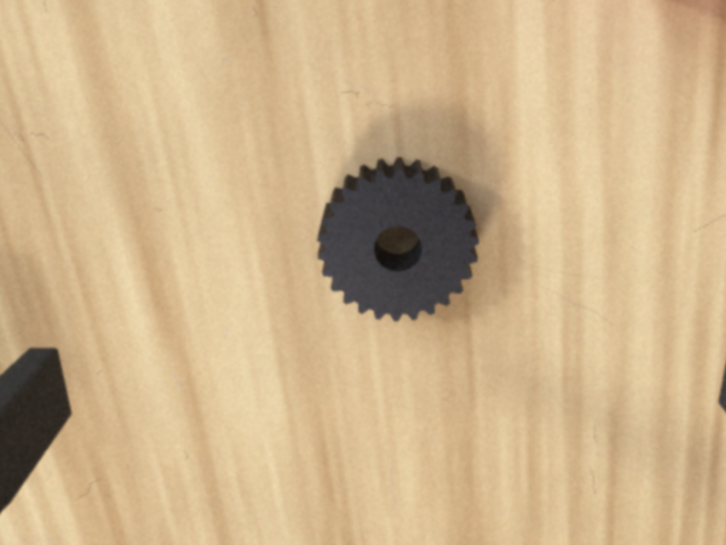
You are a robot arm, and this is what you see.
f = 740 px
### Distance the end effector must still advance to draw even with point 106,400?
7.2cm.

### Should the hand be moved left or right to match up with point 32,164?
Left.

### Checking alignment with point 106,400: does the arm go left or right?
Left.

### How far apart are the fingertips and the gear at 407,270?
5.9cm.

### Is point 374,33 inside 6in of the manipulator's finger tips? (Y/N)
Y.

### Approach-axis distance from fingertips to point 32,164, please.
7.2cm.

